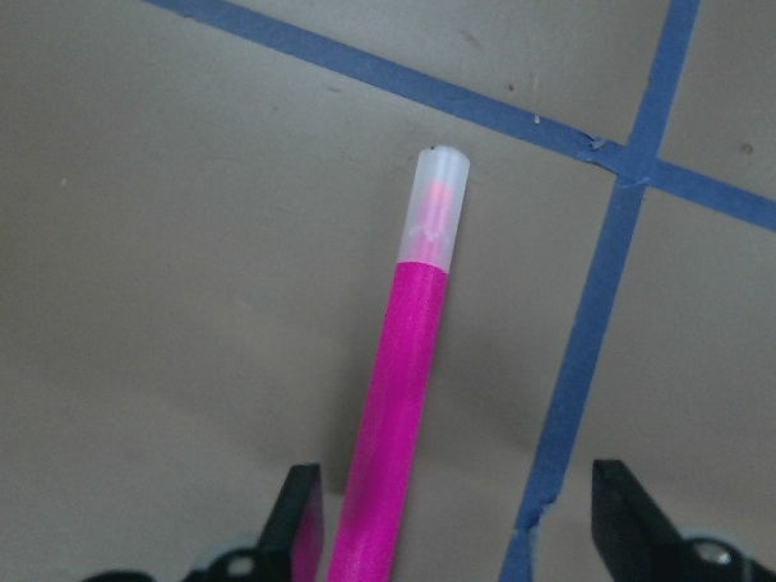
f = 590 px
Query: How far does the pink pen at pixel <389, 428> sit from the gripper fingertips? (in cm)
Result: About 2.5cm from the pink pen at pixel <389, 428>.
